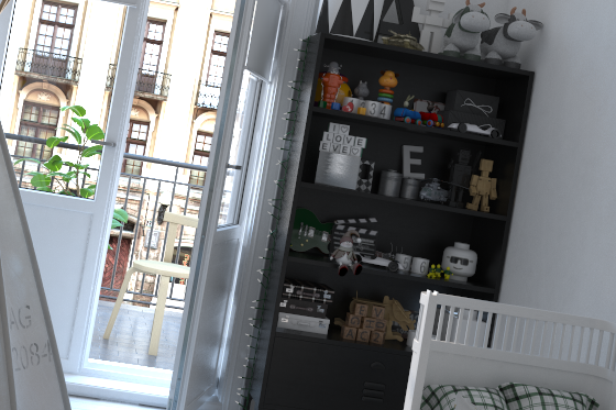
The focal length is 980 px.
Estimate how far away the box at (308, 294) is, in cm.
408.6
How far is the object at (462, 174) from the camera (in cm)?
417.9
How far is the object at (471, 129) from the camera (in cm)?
405.6
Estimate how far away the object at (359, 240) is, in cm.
419.0
